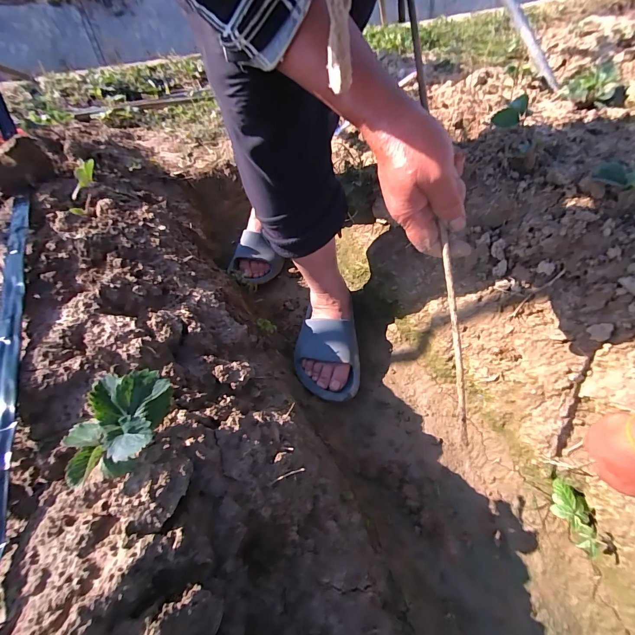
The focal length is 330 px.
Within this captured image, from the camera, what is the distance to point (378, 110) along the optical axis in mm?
261

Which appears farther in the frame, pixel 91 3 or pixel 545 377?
pixel 91 3

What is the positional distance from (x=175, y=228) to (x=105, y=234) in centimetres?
12.0

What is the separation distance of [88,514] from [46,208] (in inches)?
18.97

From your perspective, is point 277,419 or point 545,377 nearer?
point 277,419

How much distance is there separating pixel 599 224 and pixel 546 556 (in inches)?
17.20

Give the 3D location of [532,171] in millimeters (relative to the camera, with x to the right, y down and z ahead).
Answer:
(346, -235, 529)

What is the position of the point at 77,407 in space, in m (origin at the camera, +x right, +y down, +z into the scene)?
(-0.240, 0.091, 0.329)

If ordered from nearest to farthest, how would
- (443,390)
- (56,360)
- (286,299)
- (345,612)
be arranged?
(345,612) < (56,360) < (443,390) < (286,299)

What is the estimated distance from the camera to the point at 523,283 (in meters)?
0.468

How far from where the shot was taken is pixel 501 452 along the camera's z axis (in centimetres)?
48.2

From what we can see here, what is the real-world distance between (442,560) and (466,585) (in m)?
0.036

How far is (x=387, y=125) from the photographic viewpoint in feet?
0.857

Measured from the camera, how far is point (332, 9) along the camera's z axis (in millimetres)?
122

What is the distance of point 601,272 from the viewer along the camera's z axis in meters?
0.428

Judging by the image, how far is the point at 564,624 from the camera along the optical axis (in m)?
0.392

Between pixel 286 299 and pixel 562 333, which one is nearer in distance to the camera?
pixel 562 333

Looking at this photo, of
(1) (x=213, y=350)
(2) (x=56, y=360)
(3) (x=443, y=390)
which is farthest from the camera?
(3) (x=443, y=390)

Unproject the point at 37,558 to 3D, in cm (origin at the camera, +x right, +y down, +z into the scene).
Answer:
(-19.8, 17.1, 23.2)

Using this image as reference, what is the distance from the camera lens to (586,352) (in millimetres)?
413

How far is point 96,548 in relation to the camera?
0.772ft

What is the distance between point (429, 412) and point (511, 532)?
18.6 cm

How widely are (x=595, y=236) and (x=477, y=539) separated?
437 mm
